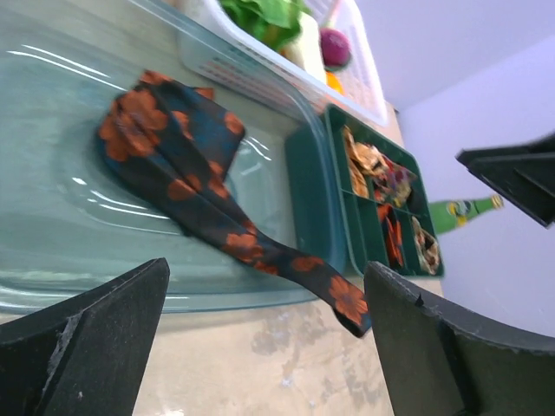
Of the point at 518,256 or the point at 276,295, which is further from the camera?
the point at 518,256

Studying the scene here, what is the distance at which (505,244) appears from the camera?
0.761 metres

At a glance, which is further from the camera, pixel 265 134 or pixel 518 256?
pixel 518 256

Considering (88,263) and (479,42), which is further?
(479,42)

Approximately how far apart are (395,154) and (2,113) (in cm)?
54.5

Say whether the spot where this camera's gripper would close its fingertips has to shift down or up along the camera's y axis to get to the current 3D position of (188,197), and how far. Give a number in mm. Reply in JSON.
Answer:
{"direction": "up", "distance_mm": 36}

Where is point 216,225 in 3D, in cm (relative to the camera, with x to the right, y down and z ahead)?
(-6.5, 1.5, 32.9)

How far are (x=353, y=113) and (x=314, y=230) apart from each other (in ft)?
0.596

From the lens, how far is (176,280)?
0.307m

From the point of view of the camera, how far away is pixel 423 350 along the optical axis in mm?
86

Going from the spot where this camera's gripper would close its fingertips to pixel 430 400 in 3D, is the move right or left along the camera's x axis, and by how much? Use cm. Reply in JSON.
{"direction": "right", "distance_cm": 4.5}

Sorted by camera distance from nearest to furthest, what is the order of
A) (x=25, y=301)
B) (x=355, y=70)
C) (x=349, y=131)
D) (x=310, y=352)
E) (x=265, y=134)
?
(x=25, y=301), (x=310, y=352), (x=265, y=134), (x=349, y=131), (x=355, y=70)

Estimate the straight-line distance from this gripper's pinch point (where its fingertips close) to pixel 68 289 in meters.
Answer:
0.178

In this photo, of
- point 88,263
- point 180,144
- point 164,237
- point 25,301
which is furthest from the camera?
point 164,237

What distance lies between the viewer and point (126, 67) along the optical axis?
0.331 m

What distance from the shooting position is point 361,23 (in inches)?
23.06

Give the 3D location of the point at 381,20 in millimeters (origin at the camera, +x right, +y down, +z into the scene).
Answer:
(188, -363, 638)

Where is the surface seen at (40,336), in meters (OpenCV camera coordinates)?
(-0.050, 0.026, 0.069)

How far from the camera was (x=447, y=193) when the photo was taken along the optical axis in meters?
0.858

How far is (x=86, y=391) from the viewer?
8.5cm

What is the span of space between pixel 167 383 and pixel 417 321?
9.95 inches

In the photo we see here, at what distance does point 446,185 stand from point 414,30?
0.384 metres

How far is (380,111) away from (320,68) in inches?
4.92

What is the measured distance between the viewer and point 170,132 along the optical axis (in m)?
0.277

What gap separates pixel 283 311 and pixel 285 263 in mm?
79

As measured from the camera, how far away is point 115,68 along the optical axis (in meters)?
0.323

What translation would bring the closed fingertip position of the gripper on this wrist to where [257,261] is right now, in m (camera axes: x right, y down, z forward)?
(-0.019, 0.029, 0.210)
